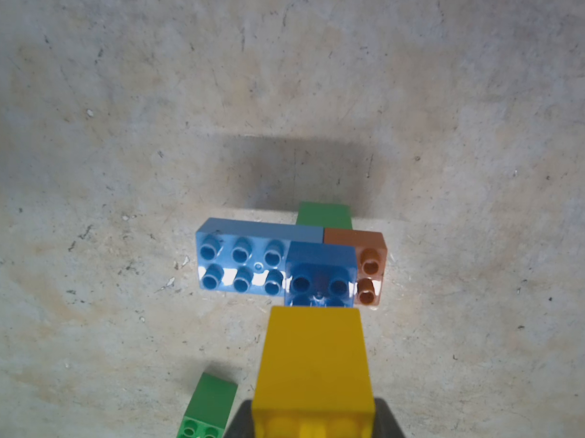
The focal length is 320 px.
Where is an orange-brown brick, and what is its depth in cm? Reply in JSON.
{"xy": [367, 241], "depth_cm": 16.4}
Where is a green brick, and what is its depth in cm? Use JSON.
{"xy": [205, 418], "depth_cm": 24.0}
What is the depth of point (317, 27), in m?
0.176
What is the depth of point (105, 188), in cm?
21.7
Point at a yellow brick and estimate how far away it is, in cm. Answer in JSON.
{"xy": [313, 406], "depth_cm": 8.3}
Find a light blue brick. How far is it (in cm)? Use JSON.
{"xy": [243, 249], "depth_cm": 15.9}
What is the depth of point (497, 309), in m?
0.236
